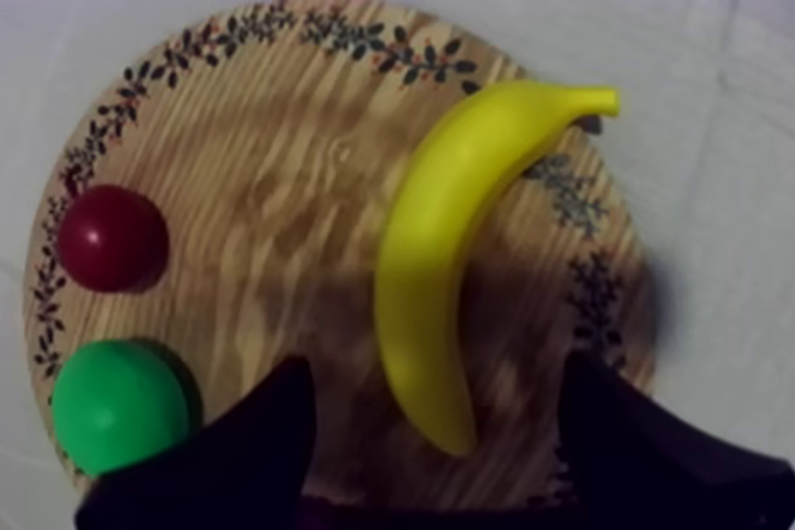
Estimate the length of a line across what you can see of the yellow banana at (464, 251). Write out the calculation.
Physical size ≈ 13.7 cm
Endpoints: (399, 405), (537, 82)
Apparent size = √((537 − 399)² + (405 − 82)²) = 351 px
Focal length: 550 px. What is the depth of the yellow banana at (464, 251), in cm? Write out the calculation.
Depth = focal length × physical size / apparent size = 550 × 13.7 / 351 = 21.5 cm
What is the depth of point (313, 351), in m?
0.243
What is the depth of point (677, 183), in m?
0.223
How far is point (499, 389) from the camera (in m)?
0.229
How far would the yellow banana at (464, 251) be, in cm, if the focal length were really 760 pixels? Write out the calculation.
Depth = focal length × physical size / apparent size = 760 × 13.7 / 351 = 29.7 cm
